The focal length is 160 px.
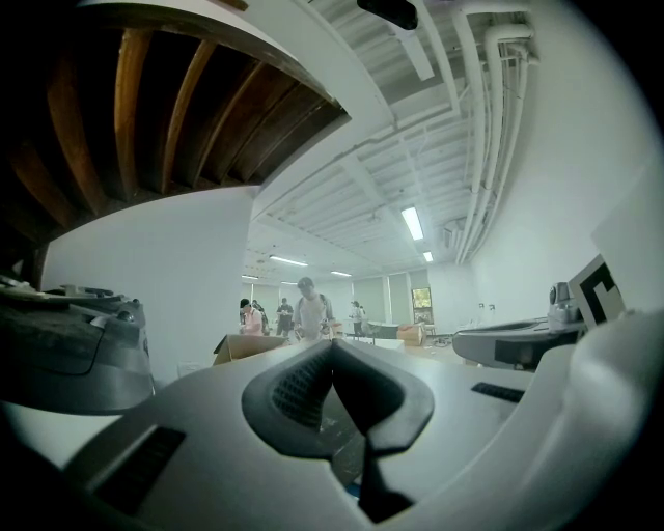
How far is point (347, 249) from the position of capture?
4.335 m

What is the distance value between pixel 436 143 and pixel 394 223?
4.814 feet

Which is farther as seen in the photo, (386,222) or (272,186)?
(386,222)

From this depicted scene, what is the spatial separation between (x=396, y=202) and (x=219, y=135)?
2.435 meters

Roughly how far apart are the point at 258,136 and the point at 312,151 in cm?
48.4

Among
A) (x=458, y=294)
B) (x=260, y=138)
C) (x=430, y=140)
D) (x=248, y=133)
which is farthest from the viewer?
(x=458, y=294)

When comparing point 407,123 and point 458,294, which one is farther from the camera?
point 458,294

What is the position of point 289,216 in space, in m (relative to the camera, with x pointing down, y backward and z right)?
(-0.815, -2.630, -0.718)

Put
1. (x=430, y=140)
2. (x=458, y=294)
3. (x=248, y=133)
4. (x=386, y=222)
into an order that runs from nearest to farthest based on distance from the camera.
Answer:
(x=248, y=133) < (x=430, y=140) < (x=386, y=222) < (x=458, y=294)

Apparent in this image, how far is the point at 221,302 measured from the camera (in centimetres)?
135.6

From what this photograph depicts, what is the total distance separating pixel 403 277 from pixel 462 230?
99.91 inches

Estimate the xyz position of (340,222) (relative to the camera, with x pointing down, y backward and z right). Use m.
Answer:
(-0.773, -2.937, 0.185)

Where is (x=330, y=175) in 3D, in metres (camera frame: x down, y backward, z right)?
(-1.079, -1.794, -0.008)

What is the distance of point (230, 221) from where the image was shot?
4.955 feet

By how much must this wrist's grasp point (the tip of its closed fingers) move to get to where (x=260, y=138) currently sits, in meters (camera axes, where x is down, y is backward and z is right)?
(-1.103, -0.941, -0.598)

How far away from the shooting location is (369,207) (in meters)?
2.486

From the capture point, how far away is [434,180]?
1.810 meters

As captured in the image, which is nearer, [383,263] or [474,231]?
[474,231]

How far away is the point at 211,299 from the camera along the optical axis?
4.183 feet

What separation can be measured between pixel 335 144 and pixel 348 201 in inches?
46.75

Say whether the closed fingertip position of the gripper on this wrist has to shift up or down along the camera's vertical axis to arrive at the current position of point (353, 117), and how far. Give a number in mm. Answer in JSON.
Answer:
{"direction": "up", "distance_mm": 1140}

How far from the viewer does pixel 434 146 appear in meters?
1.300

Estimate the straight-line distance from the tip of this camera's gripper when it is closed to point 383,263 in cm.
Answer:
530.1

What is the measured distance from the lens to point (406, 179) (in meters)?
1.851

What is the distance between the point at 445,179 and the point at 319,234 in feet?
8.351

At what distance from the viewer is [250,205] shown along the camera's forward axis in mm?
1735

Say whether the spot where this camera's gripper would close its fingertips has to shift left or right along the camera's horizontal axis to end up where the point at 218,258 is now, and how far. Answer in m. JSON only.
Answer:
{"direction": "left", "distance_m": 1.140}
